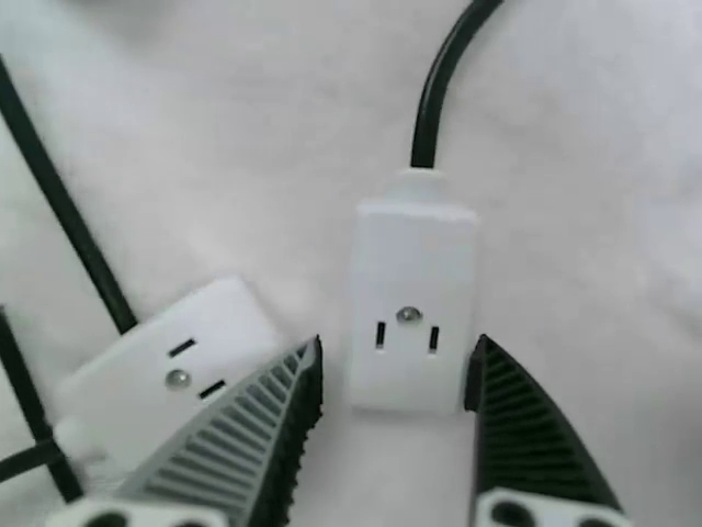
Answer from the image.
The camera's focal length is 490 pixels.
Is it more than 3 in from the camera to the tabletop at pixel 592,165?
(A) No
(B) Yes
B
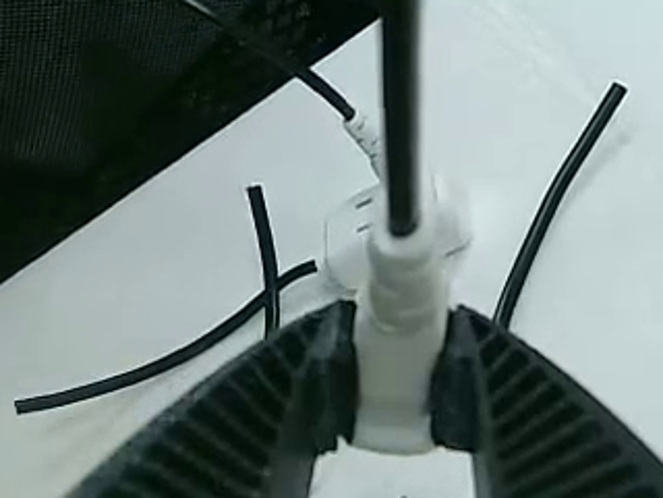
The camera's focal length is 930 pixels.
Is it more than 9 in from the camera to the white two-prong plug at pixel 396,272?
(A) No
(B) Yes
A
